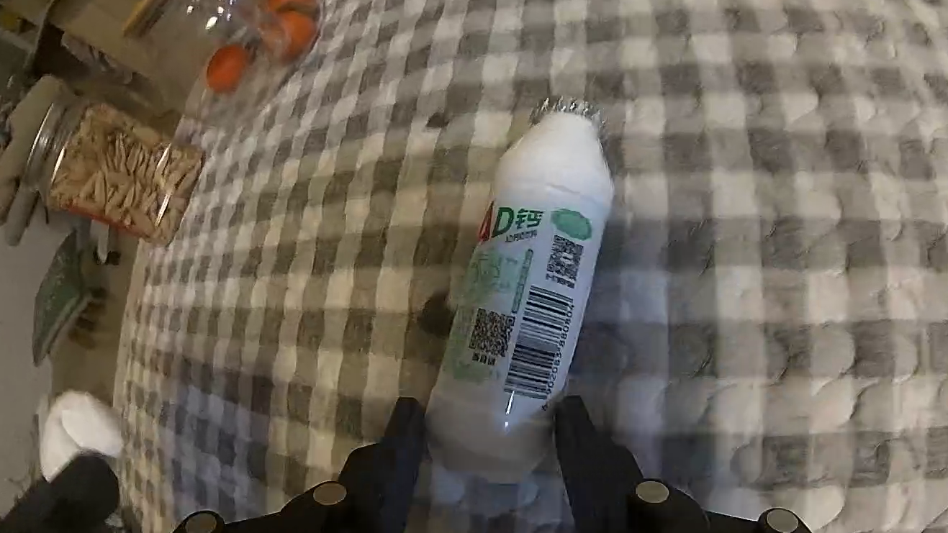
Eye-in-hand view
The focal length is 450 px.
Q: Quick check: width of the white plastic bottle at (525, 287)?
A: Probably around 33 mm.
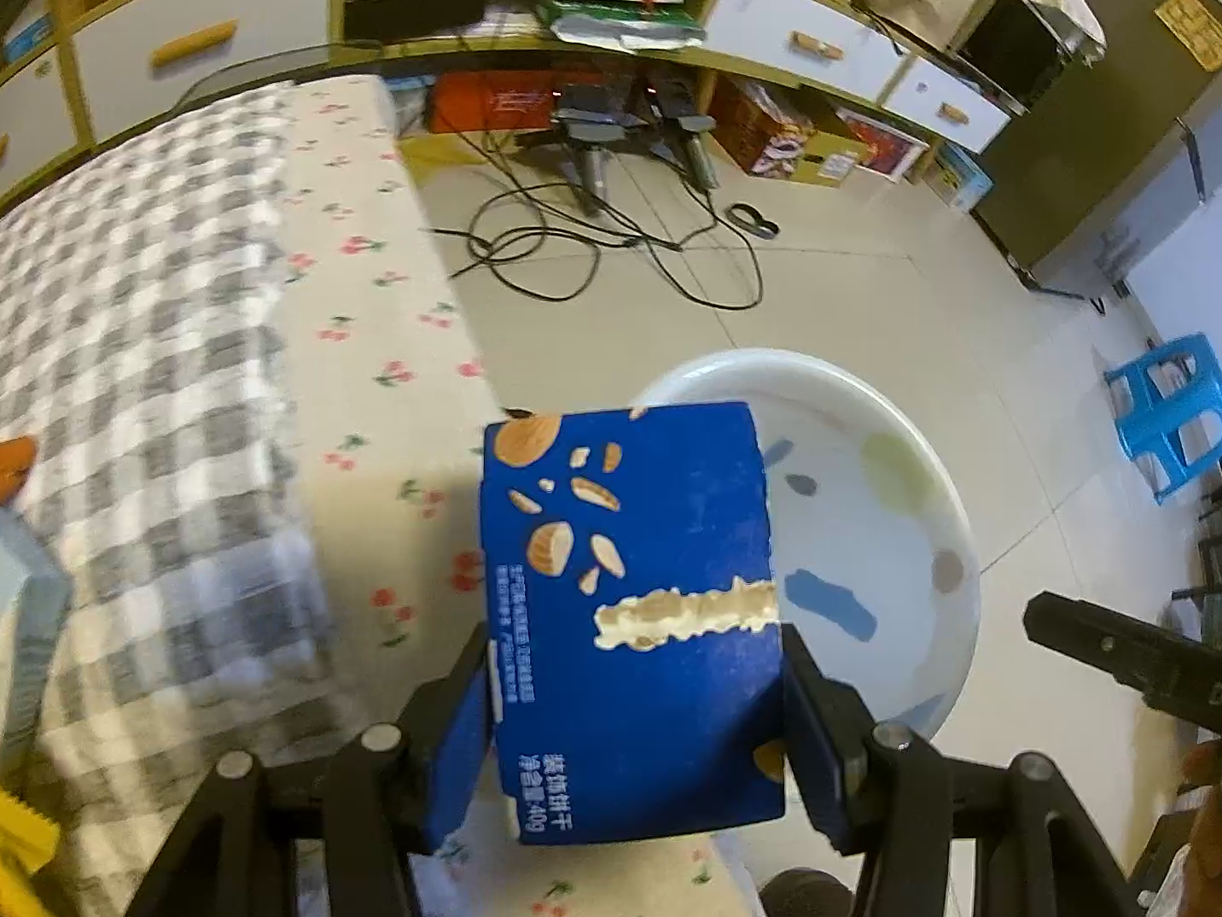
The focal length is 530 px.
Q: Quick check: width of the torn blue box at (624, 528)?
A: Probably around 56 mm.
